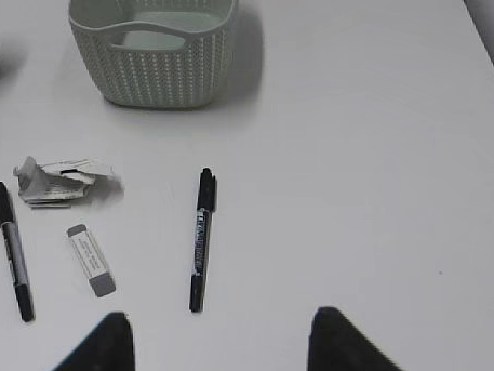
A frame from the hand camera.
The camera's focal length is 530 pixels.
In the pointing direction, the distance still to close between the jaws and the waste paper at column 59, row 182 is 0.327 metres.
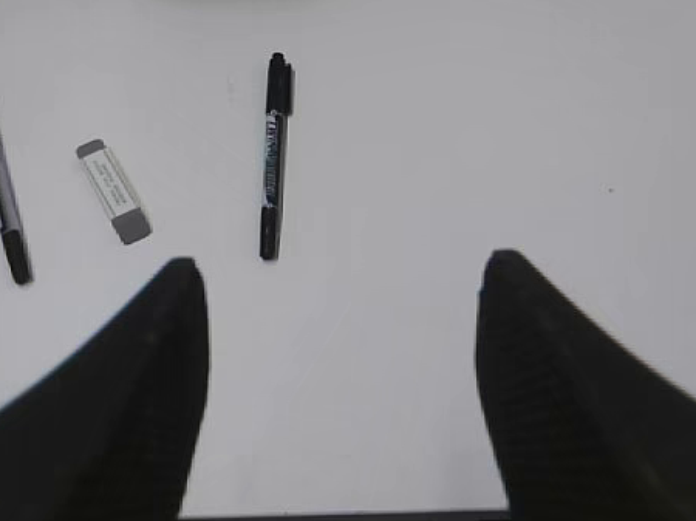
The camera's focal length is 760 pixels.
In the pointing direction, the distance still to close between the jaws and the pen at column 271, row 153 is 0.272 metres.
